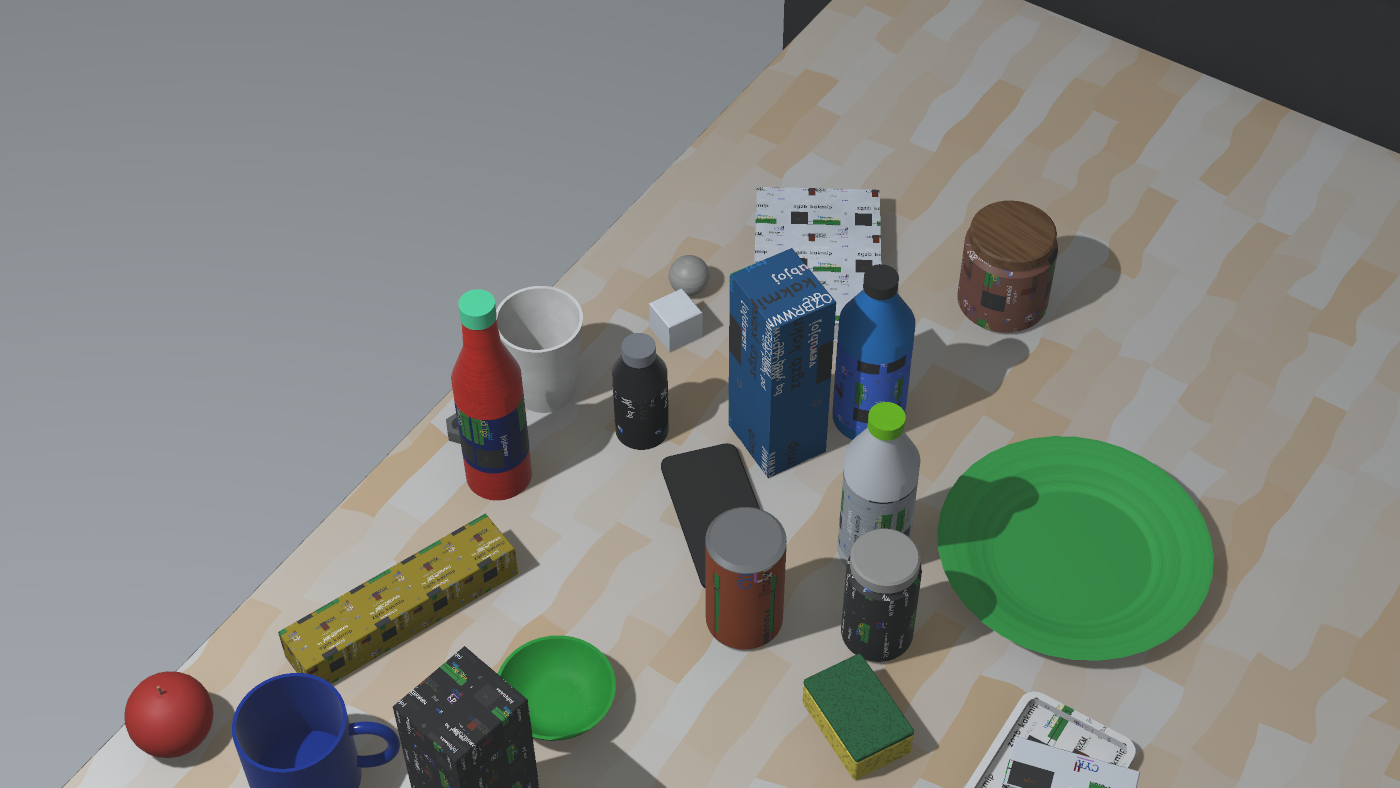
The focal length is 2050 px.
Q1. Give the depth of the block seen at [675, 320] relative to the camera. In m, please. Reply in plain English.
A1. The camera is 1.93 metres from the block seen at [675, 320].

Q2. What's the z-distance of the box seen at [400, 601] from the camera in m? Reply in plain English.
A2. It's 1.72 metres away.

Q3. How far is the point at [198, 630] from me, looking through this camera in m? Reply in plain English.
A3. Estimated at 2.73 metres.

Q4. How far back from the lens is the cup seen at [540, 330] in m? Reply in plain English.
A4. About 1.91 metres.

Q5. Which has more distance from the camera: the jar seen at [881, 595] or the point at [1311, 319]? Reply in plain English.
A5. The point at [1311, 319], I'd say.

